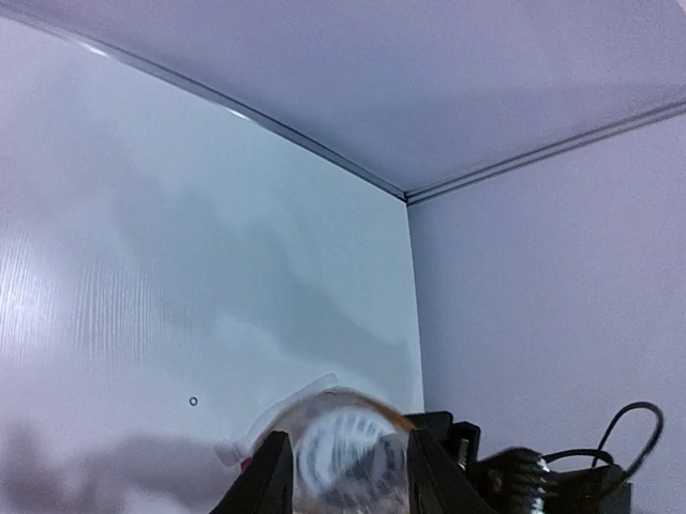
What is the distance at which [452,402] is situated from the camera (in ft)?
2.661

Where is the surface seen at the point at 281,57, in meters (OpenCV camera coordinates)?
(-0.081, -0.294, 0.499)

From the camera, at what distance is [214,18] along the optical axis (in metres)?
0.416

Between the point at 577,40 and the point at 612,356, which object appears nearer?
the point at 577,40

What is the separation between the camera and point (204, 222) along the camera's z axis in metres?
0.527

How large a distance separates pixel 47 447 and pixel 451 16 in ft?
2.452

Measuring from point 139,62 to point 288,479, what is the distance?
1.966ft

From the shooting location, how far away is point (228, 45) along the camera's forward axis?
1.525ft

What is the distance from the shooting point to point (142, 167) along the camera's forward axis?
0.465 m

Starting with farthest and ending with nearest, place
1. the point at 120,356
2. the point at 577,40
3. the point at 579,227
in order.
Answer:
the point at 579,227 > the point at 577,40 > the point at 120,356

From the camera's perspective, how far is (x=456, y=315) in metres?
0.863

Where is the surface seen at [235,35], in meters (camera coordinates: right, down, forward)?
(-0.142, -0.308, 0.448)

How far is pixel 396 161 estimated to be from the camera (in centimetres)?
80.4

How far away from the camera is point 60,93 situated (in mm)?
381

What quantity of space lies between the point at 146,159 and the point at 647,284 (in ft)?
3.127

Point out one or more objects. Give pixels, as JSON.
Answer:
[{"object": "round white cap", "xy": [348, 460]}]

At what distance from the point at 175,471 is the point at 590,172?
97.6 cm

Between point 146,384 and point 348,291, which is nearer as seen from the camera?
point 146,384
